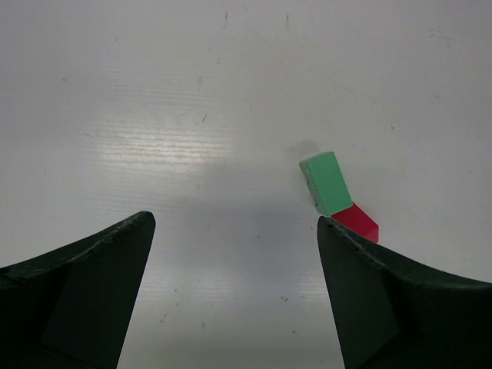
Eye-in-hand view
- the green block span across: 36 millimeters.
- viewer distance to the green block: 297 millimeters.
- object length the green block: 60 millimeters.
